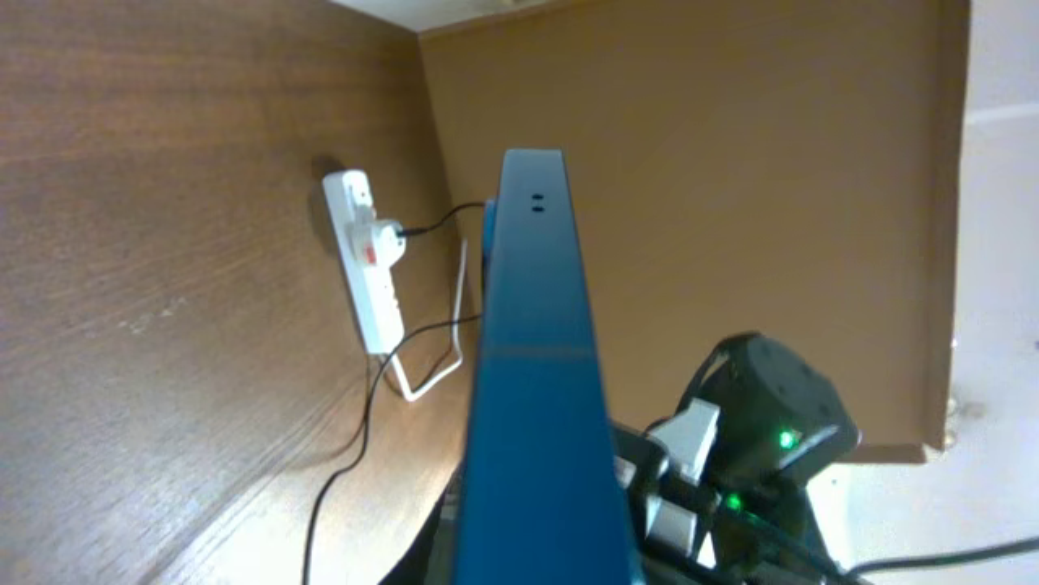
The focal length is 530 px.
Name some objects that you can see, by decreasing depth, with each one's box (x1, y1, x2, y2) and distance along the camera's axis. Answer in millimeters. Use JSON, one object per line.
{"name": "brown cardboard panel", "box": [424, 0, 966, 445], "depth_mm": 824}
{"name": "white power strip", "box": [323, 171, 404, 354], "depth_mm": 561}
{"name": "white plug", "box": [349, 219, 406, 268], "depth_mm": 551}
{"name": "brown cardboard panel", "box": [0, 0, 471, 583], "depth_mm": 365}

